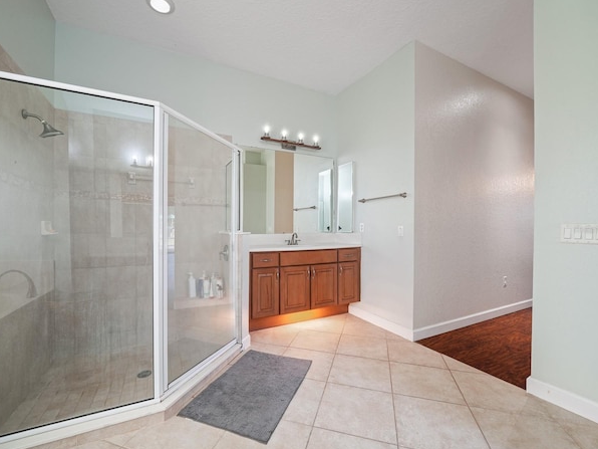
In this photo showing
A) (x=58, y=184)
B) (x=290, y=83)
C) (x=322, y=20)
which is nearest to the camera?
(x=58, y=184)

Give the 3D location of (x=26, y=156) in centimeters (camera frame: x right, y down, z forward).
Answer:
(-167, -42, 155)

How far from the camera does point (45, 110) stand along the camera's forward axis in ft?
5.26

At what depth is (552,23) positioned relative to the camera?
65.6 inches

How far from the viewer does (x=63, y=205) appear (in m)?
1.75

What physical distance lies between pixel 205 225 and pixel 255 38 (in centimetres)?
181

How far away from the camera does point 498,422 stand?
4.73ft

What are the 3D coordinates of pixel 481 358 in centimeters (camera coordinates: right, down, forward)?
(148, 109, 216)

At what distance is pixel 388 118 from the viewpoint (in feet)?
9.11

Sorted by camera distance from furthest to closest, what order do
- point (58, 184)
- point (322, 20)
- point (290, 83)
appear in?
point (290, 83), point (322, 20), point (58, 184)

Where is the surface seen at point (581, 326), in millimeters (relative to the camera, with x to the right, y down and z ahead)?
(1593, 580, 1520)

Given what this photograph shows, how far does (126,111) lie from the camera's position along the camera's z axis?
1.57 metres

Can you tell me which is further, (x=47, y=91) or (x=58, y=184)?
(x=58, y=184)

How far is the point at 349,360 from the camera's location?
2.10 metres

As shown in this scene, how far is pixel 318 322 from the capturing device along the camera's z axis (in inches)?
114

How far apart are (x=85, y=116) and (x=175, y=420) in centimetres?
199

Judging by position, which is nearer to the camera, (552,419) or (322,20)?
(552,419)

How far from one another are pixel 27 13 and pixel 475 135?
398cm

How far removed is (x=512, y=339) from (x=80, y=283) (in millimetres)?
3701

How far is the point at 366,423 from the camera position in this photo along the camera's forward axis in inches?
55.6

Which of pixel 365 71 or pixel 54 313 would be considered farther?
pixel 365 71

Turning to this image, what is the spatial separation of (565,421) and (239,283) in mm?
2220

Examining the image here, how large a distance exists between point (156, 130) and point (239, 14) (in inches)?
53.8
